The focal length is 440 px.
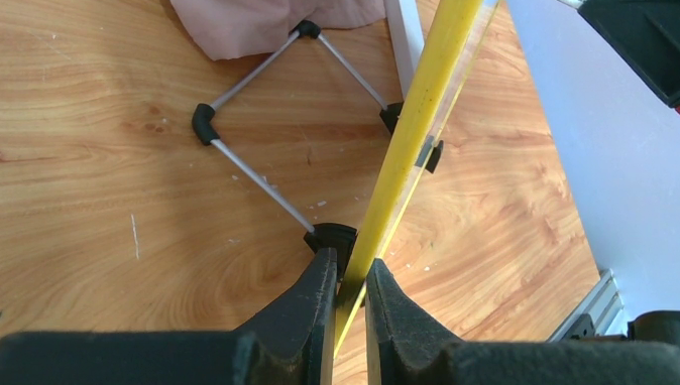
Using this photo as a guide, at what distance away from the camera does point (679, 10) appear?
246mm

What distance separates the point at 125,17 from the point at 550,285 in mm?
548

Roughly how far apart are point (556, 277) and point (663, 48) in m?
0.397

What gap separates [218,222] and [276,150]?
0.070 metres

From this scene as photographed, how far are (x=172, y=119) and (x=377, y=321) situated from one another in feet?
0.674

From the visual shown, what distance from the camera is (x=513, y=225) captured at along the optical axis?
0.530m

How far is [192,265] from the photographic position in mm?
234

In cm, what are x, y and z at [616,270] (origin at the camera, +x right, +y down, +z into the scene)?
(49.4, 13.9, 75.1)

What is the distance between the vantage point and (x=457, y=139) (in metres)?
0.490

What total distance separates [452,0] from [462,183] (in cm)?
40.6

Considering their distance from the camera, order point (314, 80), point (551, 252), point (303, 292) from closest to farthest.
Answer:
point (303, 292) → point (314, 80) → point (551, 252)

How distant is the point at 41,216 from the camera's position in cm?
19.4

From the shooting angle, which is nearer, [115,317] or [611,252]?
[115,317]

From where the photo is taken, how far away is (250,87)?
30.0cm

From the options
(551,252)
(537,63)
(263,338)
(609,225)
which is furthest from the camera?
(537,63)

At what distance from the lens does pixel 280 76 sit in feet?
1.063

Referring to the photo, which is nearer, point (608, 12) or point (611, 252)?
point (608, 12)

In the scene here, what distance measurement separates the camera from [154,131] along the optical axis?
9.58 inches

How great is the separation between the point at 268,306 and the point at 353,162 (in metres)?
0.262

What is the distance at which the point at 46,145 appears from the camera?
20.4 centimetres

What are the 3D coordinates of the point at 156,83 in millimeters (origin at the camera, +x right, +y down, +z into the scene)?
(-105, -62, 253)

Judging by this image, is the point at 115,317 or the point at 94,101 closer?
the point at 115,317

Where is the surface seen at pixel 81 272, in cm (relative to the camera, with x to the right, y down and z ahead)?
(-11.7, 3.6, 19.8)
